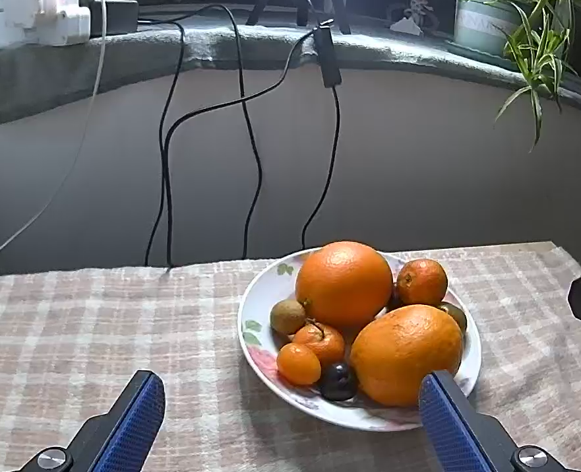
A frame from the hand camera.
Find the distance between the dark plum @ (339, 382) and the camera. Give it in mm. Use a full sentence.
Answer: The dark plum @ (339, 382) appears at a camera distance of 236 millimeters.
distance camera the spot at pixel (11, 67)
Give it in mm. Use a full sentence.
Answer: The estimated depth of the spot at pixel (11, 67) from the camera is 354 millimeters.
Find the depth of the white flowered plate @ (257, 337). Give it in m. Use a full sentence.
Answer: Measured from the camera, the white flowered plate @ (257, 337) is 0.270 meters away.
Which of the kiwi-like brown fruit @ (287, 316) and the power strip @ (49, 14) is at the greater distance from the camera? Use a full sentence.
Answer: Comparing the kiwi-like brown fruit @ (287, 316) with the power strip @ (49, 14), the object at greater depth is the power strip.
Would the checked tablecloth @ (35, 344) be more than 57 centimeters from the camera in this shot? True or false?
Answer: false
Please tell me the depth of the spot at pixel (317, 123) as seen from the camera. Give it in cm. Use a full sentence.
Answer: The camera sees the spot at pixel (317, 123) at a depth of 46.8 centimeters.
